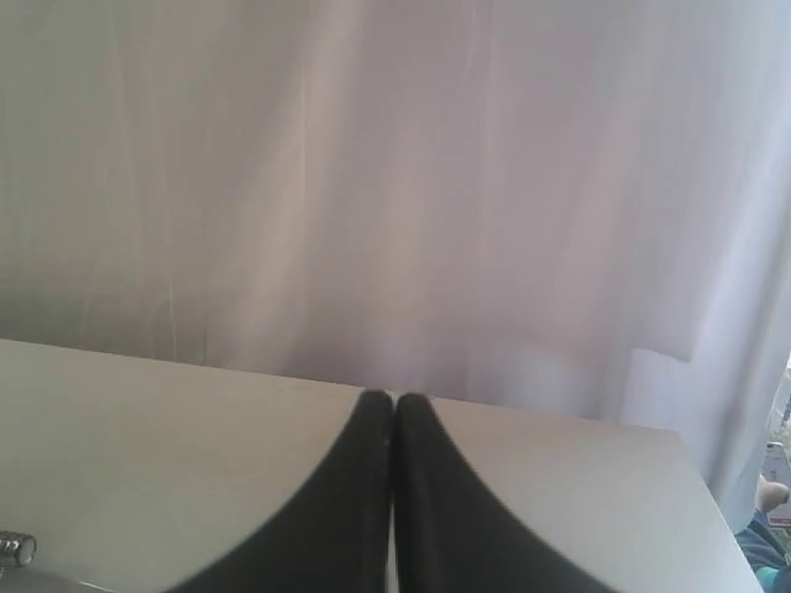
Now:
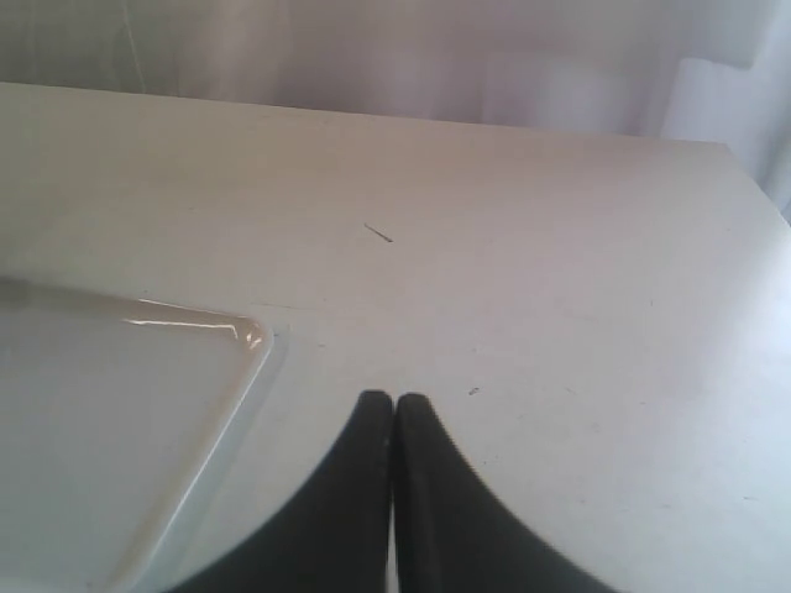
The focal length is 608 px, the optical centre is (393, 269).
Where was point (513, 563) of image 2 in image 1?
on the gripper
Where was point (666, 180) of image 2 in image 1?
[625, 466]
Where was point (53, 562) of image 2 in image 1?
out of view
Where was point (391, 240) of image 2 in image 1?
hidden
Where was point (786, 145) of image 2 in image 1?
[732, 423]
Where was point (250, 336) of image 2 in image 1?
out of view
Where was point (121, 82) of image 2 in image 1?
[158, 343]
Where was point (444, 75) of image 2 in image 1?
[434, 351]
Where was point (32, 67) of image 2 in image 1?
[82, 328]
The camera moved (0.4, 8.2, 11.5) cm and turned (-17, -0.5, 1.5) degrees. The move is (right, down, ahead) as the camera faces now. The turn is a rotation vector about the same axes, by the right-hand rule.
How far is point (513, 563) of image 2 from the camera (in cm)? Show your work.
Match in image 1: it moves with the camera, so can't triangulate
Depth by eye ≈ 6.5 cm
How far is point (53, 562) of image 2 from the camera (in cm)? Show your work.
Match in image 1: out of view, so can't triangulate
Depth by eye ≈ 25.3 cm
